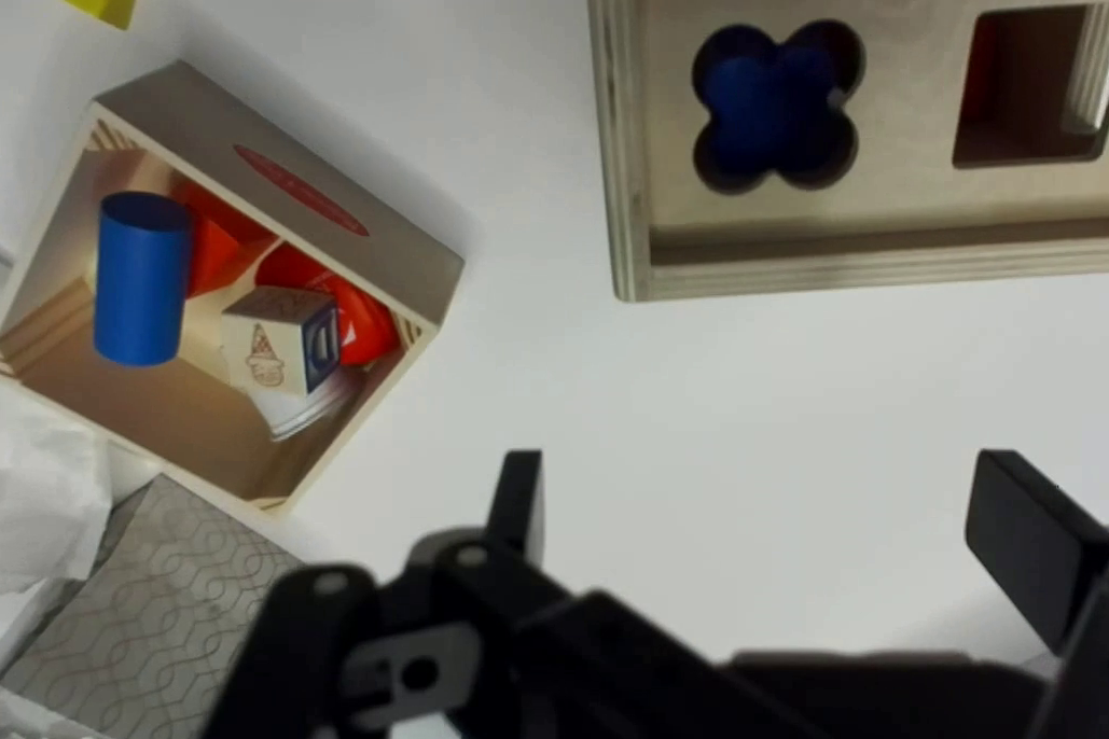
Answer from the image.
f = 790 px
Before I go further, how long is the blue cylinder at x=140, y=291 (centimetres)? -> 7 centimetres.
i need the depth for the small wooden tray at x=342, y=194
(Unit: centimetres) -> 31 centimetres.
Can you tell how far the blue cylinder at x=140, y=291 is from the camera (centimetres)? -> 29 centimetres.
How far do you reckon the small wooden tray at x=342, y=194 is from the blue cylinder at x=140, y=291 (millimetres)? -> 81 millimetres.
